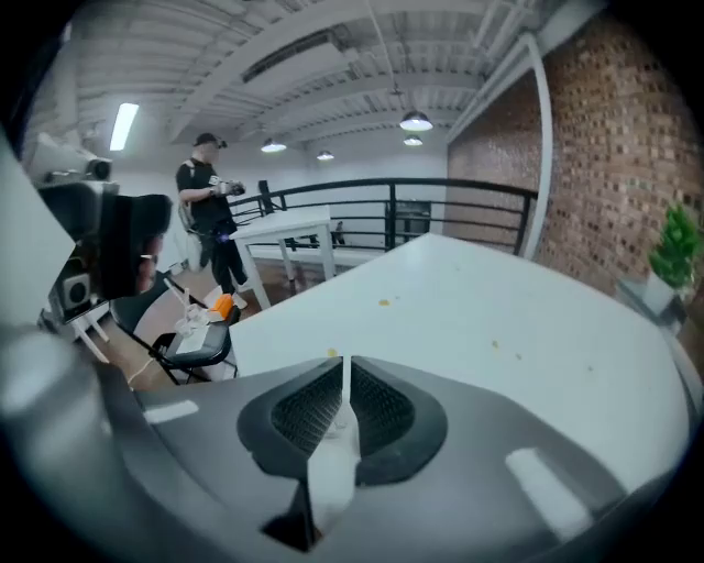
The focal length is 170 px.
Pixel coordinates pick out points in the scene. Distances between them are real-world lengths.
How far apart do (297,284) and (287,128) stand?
522.7cm

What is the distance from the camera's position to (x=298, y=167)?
5.825 m

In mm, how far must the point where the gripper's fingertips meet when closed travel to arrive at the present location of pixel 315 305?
160

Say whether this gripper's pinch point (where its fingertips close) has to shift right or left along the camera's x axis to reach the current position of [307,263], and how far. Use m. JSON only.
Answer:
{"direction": "left", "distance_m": 0.580}

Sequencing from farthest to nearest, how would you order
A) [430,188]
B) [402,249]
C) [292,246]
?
1. [430,188]
2. [292,246]
3. [402,249]

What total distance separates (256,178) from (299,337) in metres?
5.721

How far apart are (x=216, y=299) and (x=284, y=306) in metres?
0.833

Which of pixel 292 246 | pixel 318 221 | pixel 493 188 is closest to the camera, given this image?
pixel 318 221

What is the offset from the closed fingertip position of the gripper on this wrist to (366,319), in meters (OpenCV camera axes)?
(0.032, 0.008, 0.117)

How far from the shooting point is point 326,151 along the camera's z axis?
518.3cm

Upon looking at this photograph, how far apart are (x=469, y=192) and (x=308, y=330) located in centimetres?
443.1

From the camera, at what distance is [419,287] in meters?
0.275

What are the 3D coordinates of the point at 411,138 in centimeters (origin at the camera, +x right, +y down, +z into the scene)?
(194.9, -426.5, 407.6)

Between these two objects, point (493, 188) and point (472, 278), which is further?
point (493, 188)

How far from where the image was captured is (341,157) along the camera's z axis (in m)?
5.525

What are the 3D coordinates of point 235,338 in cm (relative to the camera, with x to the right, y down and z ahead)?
(-16.2, 9.0, 20.2)

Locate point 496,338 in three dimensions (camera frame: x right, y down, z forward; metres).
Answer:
(0.189, 0.080, 0.163)

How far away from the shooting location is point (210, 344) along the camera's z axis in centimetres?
59.5

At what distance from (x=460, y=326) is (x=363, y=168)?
22.203 feet

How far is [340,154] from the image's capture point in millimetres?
5461

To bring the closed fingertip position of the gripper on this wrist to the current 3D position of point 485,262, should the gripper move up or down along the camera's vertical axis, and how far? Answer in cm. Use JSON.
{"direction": "up", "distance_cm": 8.5}

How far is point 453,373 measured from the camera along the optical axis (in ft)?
0.458

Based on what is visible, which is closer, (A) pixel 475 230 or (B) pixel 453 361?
(B) pixel 453 361

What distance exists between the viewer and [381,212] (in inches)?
216.35

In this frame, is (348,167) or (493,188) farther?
(348,167)

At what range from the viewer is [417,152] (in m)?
4.781

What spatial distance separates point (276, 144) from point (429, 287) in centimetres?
432.0
